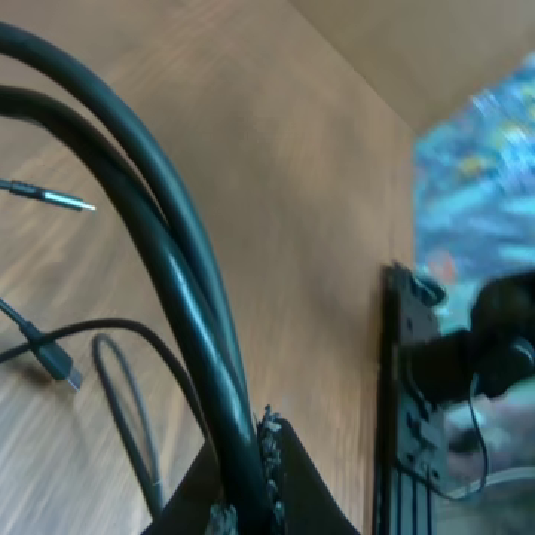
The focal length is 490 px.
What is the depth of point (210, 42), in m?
0.55
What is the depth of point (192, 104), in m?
0.48
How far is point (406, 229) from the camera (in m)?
0.67
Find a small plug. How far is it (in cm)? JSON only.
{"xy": [55, 358], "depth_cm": 27.5}
